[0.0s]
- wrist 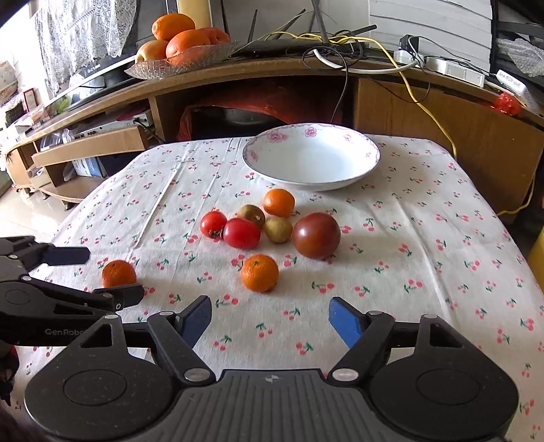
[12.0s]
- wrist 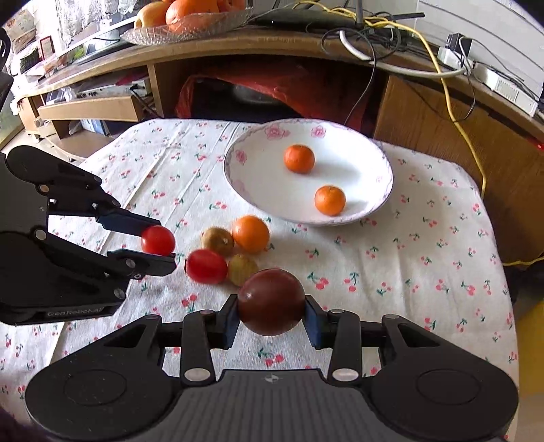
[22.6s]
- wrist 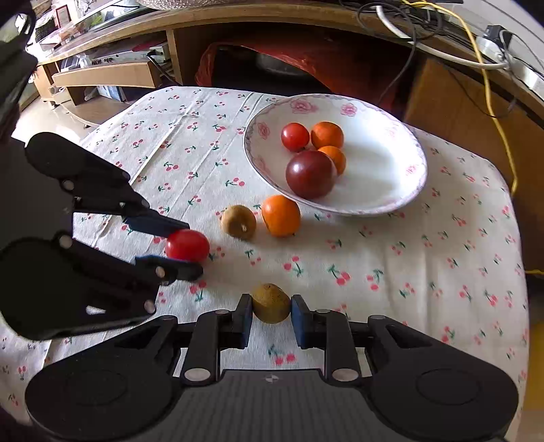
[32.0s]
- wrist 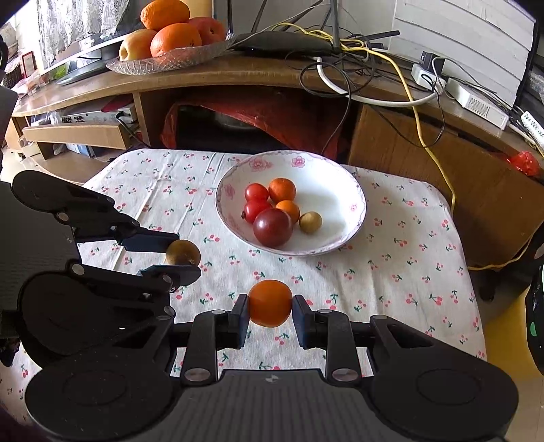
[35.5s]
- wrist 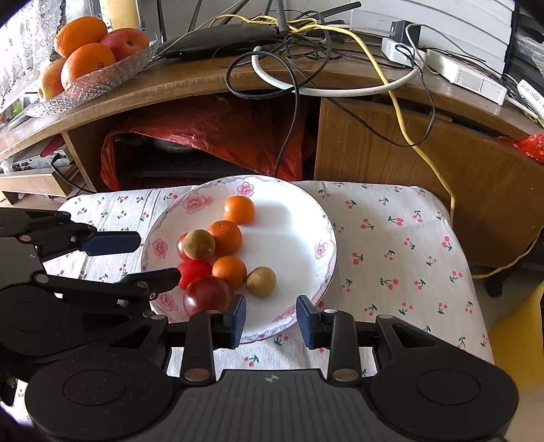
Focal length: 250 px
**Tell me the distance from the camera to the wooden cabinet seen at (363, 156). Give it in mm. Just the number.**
278

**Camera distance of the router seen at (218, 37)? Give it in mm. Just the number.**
286

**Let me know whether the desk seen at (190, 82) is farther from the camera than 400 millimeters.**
no

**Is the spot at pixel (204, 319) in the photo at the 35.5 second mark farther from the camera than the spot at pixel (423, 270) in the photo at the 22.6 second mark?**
no

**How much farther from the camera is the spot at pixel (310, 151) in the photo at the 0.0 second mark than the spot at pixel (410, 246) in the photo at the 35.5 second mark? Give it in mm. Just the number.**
120

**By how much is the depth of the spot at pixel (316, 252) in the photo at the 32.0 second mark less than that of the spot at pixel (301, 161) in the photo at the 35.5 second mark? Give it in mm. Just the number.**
166

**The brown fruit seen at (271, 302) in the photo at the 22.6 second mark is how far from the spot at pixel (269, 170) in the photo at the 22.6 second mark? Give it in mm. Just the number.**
130

